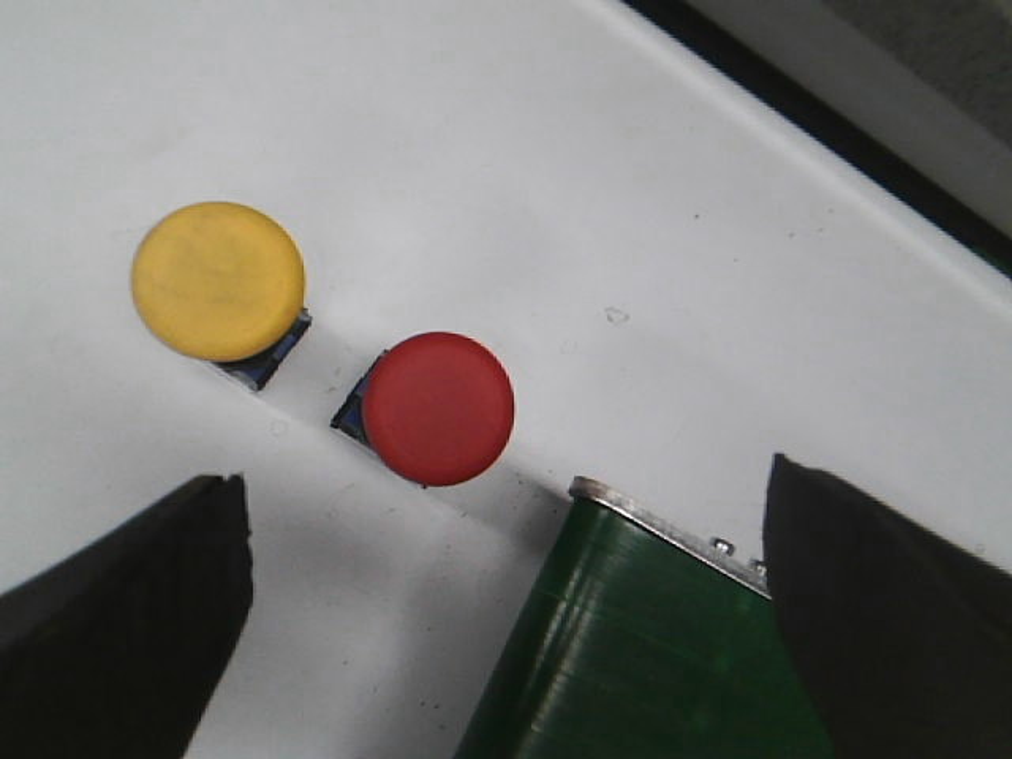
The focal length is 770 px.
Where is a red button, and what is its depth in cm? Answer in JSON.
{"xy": [437, 404], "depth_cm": 19.3}
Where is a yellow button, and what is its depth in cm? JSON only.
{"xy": [219, 275], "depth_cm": 18.3}
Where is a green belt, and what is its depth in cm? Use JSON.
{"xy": [644, 652], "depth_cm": 20.1}
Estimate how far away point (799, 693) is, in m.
0.212
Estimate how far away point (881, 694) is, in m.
0.081
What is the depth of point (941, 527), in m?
0.318
